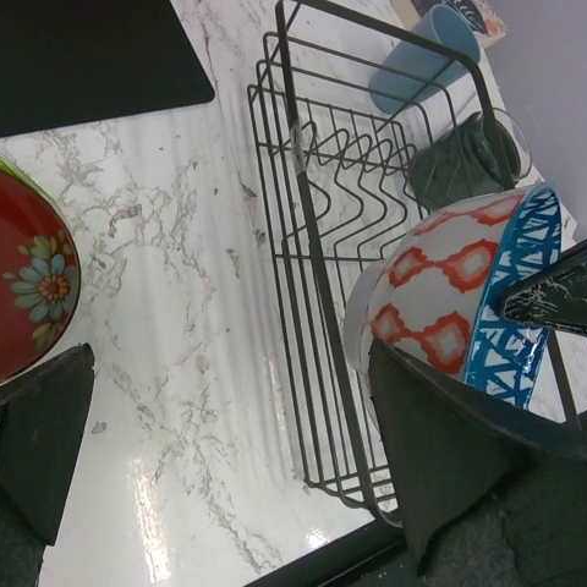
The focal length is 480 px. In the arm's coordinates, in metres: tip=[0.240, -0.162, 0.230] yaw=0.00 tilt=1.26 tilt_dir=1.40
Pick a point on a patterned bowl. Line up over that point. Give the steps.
Patterned bowl: at (429, 305)
Going straight down, the gripper lands at: (84, 415)
Gap right in the image ≈ 0.042 m
Gap up in the image ≈ 0.011 m
Image right, in the arm's axes = (cos(yaw), sin(yaw)) = (cos(0.00), sin(0.00)) = (1.000, 0.000)
Image up, in the arm's axes = (-sin(yaw), cos(yaw)) = (0.000, 1.000)
Move = gap right × image right + gap up × image up = 0.042 × (1.000, 0.000) + 0.011 × (0.000, 1.000) = (0.042, 0.011) m
New position = tip + move = (0.240, -0.162) + (0.042, 0.011) = (0.282, -0.151) m
Distance to move = √(0.042² + 0.011²) = 0.043 m
Already lined up (within 0.02 m)? 0.043 ≥ 0.02, so no
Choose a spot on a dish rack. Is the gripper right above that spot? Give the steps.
Dish rack: at (334, 155)
Going straight down, the gripper lands at: (84, 415)
Gap right in the image ≈ 0.230 m
Gap up in the image ≈ 0.280 m
Image right, in the arm's axes = (cos(yaw), sin(yaw)) = (cos(0.00), sin(0.00)) = (1.000, 0.000)
Image up, in the arm's axes = (-sin(yaw), cos(yaw)) = (0.000, 1.000)
Move = gap right × image right + gap up × image up = 0.230 × (1.000, 0.000) + 0.280 × (0.000, 1.000) = (0.230, 0.280) m
New position = tip + move = (0.240, -0.162) + (0.230, 0.280) = (0.470, 0.118) m
Distance to move = √(0.230² + 0.280²) = 0.362 m
Lined up (within 0.02 m)? 0.362 ≥ 0.02, so no
